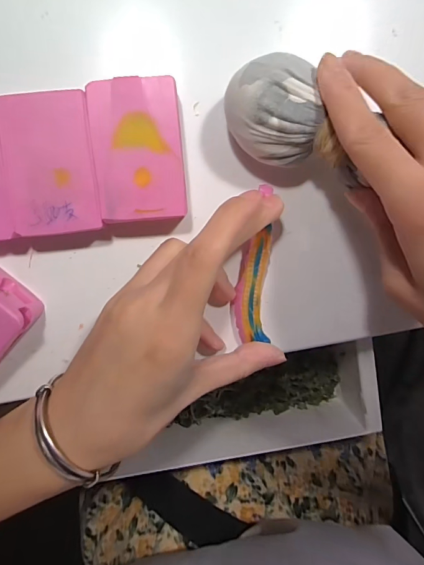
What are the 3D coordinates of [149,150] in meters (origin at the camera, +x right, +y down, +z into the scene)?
(-0.032, -0.067, 0.178)

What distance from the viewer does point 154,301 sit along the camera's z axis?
0.160 meters

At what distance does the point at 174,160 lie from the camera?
180mm

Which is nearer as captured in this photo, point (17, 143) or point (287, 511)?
point (17, 143)

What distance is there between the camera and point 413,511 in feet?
2.762

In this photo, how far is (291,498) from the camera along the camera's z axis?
33.1cm

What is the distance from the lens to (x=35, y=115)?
0.173 meters

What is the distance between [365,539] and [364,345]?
0.391 feet

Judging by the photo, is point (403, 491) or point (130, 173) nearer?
point (130, 173)

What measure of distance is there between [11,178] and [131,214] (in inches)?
2.42

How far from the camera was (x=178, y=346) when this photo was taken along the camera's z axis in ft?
0.509

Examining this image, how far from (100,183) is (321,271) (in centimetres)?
13.4

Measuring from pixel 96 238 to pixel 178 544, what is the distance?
0.266 metres

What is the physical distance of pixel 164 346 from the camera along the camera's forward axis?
15.4 centimetres

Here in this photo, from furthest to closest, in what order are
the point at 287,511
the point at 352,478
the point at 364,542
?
the point at 352,478 → the point at 287,511 → the point at 364,542

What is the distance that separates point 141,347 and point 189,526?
240 mm

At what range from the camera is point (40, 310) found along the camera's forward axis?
0.675 feet

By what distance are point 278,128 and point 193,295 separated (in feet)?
0.284

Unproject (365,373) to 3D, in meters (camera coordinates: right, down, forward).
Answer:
(0.113, 0.066, 0.279)

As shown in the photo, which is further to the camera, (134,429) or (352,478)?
(352,478)

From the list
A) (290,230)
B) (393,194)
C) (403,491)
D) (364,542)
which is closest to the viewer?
(393,194)

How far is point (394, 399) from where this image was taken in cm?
90.3

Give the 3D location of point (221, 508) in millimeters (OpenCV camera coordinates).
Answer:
(7, 188, 322)
